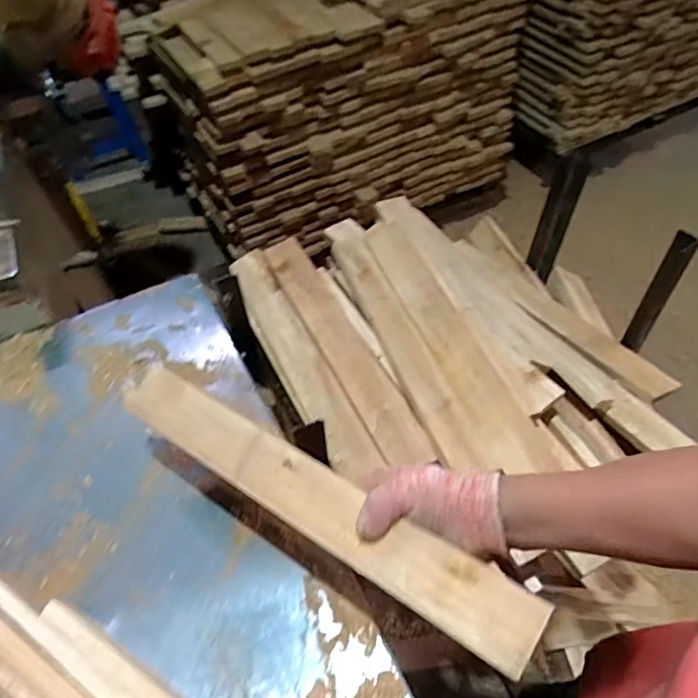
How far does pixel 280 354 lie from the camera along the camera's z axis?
800 mm

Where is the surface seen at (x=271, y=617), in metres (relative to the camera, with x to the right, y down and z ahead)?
(-0.082, 0.283, 0.560)

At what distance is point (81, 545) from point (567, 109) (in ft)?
7.30

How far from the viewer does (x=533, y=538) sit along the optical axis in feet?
1.43

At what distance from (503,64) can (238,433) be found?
1811mm

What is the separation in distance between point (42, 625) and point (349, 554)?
310 millimetres

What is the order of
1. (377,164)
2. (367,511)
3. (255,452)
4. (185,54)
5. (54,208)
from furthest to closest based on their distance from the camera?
(377,164)
(185,54)
(54,208)
(255,452)
(367,511)

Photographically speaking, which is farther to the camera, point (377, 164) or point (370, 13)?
point (377, 164)

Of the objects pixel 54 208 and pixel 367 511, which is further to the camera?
pixel 54 208

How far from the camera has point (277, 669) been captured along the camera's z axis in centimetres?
52.9

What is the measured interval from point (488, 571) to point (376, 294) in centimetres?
49.5

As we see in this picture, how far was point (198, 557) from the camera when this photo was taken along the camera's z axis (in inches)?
23.63

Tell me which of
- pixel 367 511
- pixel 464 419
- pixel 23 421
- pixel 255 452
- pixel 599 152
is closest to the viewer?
pixel 367 511

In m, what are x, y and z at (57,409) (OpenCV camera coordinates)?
(-0.416, 0.086, 0.756)

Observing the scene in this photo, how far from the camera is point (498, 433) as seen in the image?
2.122 feet

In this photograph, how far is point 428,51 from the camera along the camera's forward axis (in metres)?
1.60

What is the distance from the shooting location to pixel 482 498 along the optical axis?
449mm

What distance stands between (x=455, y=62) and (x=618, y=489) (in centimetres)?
164.3

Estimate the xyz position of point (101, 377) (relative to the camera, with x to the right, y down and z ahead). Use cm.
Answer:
(-36.8, 4.3, 78.8)

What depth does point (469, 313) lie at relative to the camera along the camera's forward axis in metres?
0.83

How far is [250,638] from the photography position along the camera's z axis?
54.8 centimetres

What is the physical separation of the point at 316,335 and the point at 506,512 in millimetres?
423

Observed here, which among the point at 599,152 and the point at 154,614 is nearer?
the point at 154,614
